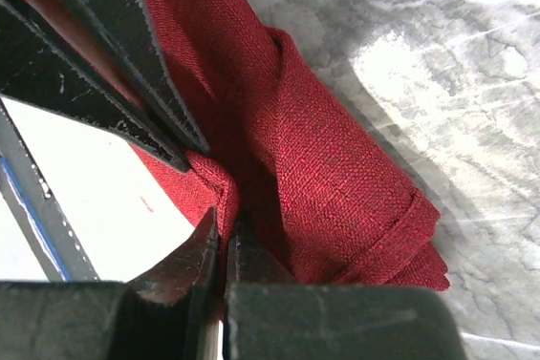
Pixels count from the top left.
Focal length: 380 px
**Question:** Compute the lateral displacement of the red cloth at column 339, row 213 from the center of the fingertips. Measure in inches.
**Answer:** Right: 1.4in.

